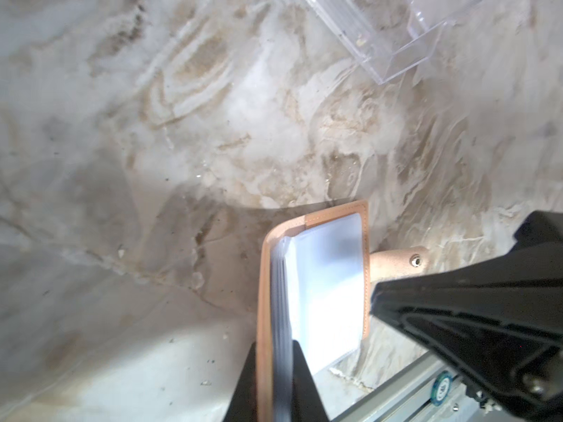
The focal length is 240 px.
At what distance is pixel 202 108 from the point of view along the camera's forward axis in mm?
111

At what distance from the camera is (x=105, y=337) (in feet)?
0.33

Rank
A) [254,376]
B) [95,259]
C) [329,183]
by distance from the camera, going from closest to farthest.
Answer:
[254,376]
[95,259]
[329,183]

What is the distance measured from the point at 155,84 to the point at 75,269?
7.8cm

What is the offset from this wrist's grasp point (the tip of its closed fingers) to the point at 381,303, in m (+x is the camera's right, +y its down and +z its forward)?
(0.052, -0.013, 0.023)

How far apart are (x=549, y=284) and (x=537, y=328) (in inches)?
0.86

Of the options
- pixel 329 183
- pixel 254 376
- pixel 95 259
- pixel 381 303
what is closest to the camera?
pixel 254 376

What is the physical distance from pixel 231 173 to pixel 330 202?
0.07 metres

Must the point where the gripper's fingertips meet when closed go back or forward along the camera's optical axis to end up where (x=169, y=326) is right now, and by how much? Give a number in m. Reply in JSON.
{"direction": "forward", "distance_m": 0.021}

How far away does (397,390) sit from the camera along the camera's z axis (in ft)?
0.76

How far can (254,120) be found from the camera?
0.12 metres

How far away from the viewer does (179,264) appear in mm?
112

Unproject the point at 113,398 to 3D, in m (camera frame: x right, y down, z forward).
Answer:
(-0.077, 0.081, 0.103)

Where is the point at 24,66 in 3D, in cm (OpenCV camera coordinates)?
(-8.8, -4.6, 8.0)

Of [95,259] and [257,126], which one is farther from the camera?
[257,126]

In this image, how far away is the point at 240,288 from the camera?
13.0cm

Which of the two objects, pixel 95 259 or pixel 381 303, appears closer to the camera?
pixel 95 259

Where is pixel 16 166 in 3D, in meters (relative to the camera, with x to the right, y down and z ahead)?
(-0.093, -0.015, 0.081)

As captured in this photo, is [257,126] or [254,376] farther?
[257,126]

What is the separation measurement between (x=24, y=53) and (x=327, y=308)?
0.594ft

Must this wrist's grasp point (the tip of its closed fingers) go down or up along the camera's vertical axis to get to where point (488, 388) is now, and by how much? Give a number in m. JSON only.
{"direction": "down", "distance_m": 0.021}

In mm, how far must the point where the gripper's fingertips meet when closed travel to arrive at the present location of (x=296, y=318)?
54

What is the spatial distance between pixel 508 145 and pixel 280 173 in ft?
1.04

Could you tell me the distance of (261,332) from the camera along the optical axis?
0.09 metres

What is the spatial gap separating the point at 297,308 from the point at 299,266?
0.03 meters

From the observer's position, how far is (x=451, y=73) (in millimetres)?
215

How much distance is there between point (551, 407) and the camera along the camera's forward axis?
9.7cm
